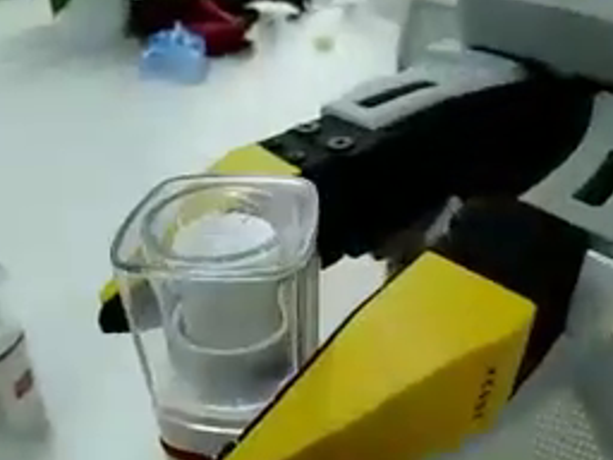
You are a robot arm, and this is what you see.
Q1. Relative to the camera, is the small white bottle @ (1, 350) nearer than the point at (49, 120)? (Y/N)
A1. Y

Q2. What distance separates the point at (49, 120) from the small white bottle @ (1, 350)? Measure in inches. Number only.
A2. 18.8

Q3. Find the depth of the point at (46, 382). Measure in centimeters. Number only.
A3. 29.0

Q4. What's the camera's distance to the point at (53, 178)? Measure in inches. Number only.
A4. 19.0

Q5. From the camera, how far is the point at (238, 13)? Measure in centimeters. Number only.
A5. 101.8

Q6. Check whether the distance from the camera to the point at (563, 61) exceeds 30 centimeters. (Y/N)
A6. N

